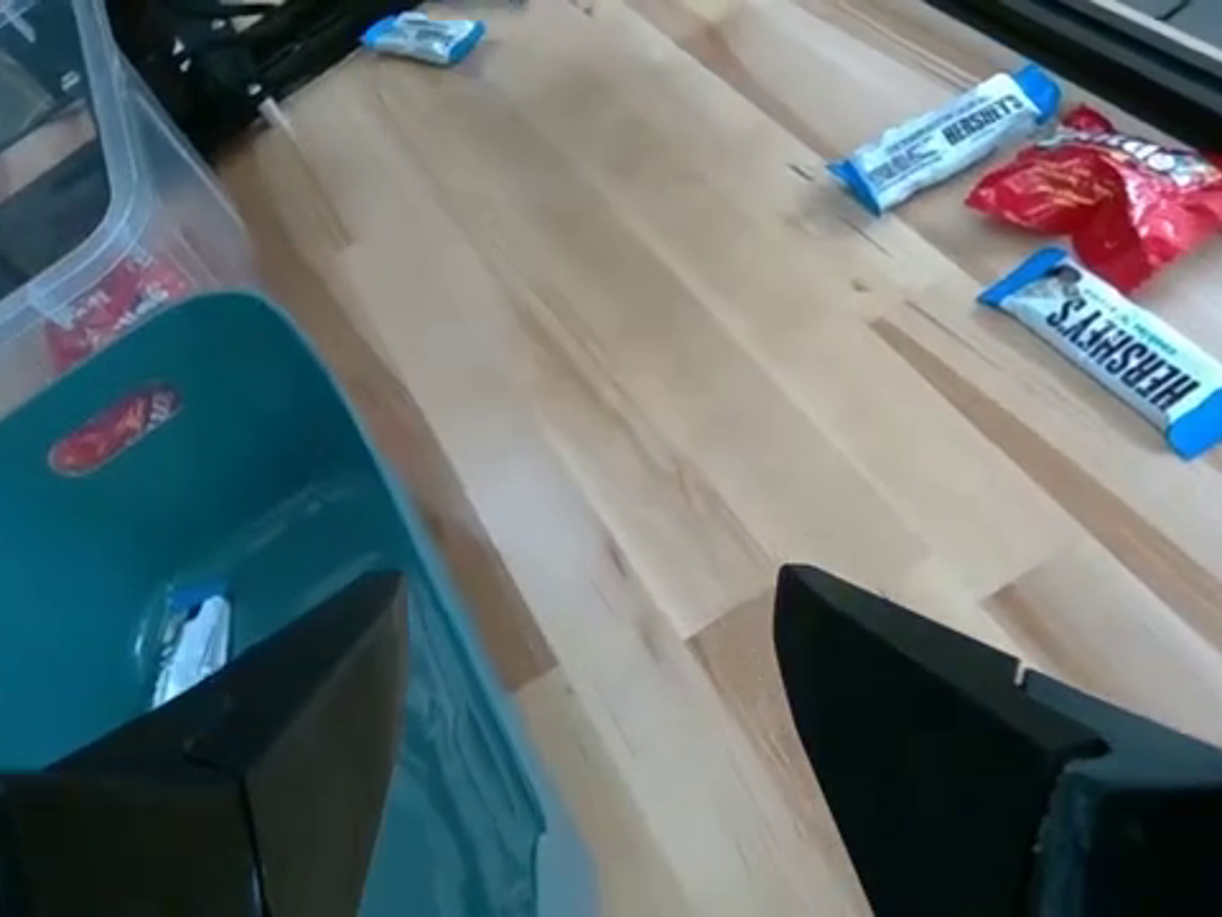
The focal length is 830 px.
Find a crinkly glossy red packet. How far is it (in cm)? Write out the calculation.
Position in the image: (1095, 187)
Opposite edges: (1102, 273), (1144, 142)
Span in the image = sqrt((1144 - 1102)^2 + (273 - 142)^2) = 138 px
True span ≈ 5.3 cm
Distance from the camera = focal length * true span / span in the image = 830 * 5.3 / 138 = 31.9 cm
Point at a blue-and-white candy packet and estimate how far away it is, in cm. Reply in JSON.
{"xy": [1197, 398], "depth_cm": 27.4}
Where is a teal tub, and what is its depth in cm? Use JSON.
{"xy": [47, 538], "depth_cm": 34.6}
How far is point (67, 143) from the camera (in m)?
0.61
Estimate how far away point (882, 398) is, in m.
0.32
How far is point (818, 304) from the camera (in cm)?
35.1
